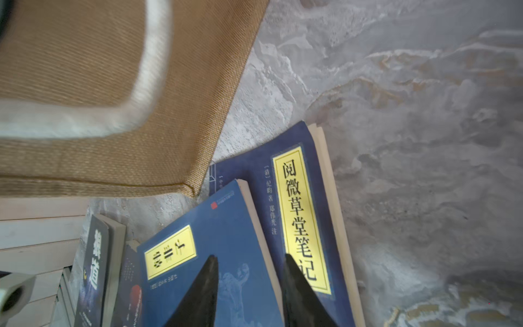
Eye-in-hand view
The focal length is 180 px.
Compared with the fingertips, the navy book @ <218, 229> sits off to the side by 3 cm to the left.
In camera coordinates, the navy book @ <218, 229> has a depth of 17 cm.
